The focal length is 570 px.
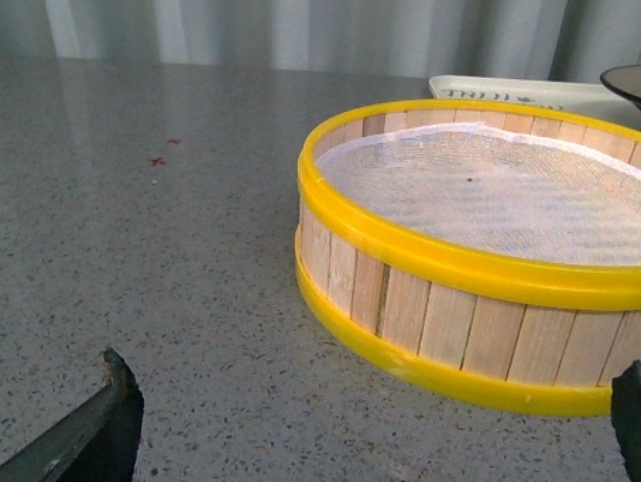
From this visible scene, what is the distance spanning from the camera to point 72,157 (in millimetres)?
442

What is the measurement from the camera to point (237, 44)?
74.1 centimetres

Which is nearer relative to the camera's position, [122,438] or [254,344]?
[122,438]

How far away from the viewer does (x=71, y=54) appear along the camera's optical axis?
2.443 ft

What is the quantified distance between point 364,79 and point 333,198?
21.01 inches

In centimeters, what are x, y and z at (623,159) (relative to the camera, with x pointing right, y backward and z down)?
(18.3, -34.1, -4.9)

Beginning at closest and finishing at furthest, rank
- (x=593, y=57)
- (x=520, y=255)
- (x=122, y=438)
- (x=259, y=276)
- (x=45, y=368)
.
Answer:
1. (x=122, y=438)
2. (x=45, y=368)
3. (x=520, y=255)
4. (x=259, y=276)
5. (x=593, y=57)

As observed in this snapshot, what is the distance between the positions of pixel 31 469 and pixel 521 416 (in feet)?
0.622

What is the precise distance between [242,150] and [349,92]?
24.8cm

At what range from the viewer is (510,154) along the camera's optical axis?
376 mm

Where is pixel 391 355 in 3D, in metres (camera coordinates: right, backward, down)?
(0.029, -0.229, 0.047)

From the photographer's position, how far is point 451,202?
1.066 ft

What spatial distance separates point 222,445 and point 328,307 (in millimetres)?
80

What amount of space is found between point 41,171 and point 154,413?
277 millimetres

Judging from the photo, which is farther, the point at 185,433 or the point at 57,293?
the point at 57,293

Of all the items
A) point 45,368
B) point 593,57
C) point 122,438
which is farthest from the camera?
point 593,57

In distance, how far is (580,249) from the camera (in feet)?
0.924

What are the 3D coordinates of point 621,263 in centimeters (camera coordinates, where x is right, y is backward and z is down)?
(14.6, -27.0, 1.1)

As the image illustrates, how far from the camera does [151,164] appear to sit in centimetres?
43.6

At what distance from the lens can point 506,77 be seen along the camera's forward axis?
2.380 feet

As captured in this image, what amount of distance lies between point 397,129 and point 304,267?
138 millimetres

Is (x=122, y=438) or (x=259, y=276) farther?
(x=259, y=276)

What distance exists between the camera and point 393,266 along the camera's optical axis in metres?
0.214
